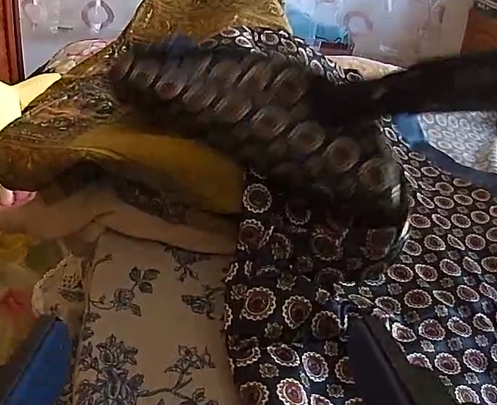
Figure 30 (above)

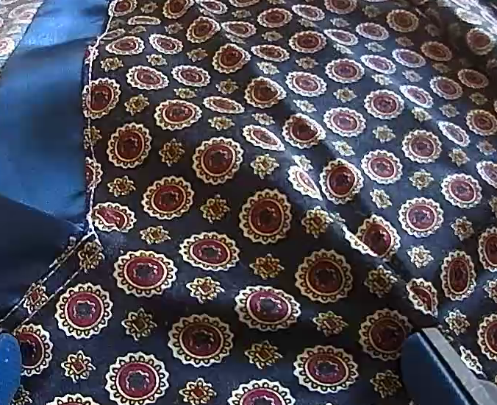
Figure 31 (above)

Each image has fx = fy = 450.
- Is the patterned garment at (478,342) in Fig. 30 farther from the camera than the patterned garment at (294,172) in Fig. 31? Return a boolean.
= true
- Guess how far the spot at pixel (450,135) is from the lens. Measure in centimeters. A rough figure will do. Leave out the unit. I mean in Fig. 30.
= 43
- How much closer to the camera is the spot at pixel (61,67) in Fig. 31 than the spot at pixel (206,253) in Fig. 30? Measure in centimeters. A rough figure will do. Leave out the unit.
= 9
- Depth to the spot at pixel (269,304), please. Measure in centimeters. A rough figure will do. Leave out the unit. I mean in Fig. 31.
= 11
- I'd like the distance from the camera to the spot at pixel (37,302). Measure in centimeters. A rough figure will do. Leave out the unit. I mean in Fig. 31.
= 11
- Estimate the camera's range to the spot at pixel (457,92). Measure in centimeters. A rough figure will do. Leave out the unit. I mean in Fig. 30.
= 16
